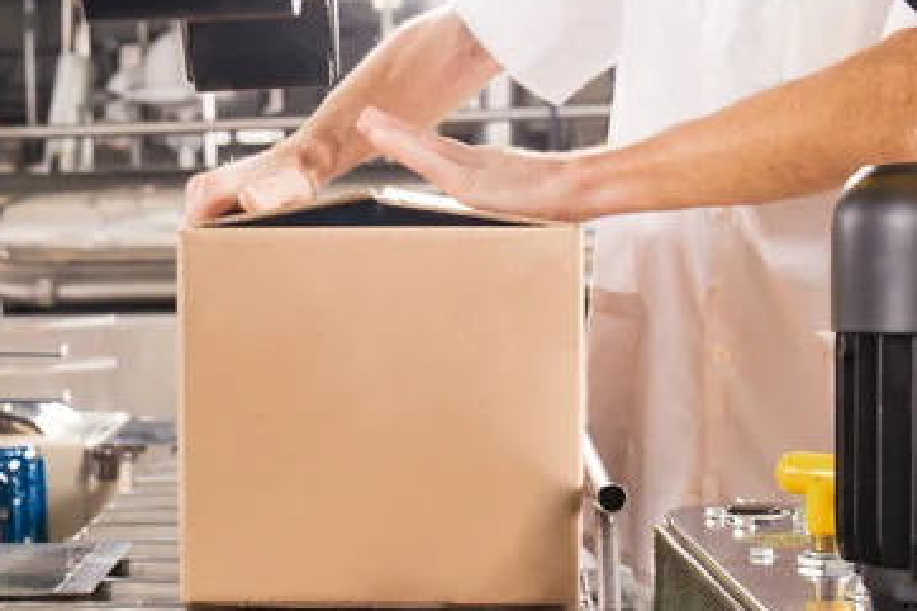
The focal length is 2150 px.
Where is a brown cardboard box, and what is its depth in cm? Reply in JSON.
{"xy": [378, 406], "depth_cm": 186.1}
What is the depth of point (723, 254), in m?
2.569
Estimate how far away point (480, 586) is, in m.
1.849
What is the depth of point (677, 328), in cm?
263.0
